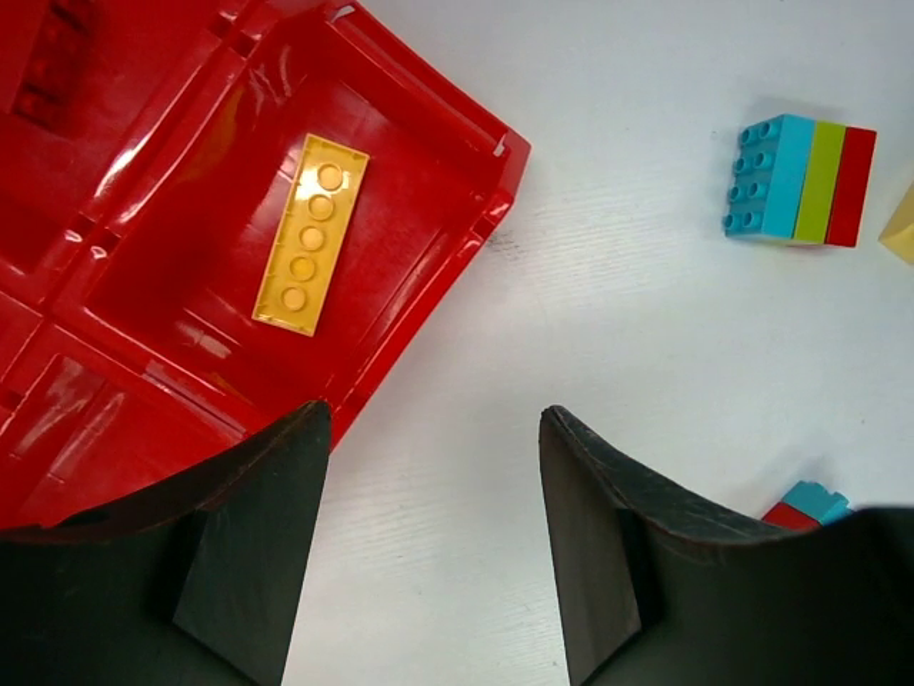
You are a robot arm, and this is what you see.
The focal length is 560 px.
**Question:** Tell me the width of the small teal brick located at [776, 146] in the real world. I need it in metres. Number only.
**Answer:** 0.037

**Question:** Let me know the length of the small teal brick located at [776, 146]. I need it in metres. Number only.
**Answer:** 0.064

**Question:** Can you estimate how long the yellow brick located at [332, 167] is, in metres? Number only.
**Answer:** 0.094

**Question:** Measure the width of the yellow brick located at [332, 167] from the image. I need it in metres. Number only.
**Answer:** 0.031

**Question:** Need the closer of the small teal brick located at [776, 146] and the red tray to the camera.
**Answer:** red tray

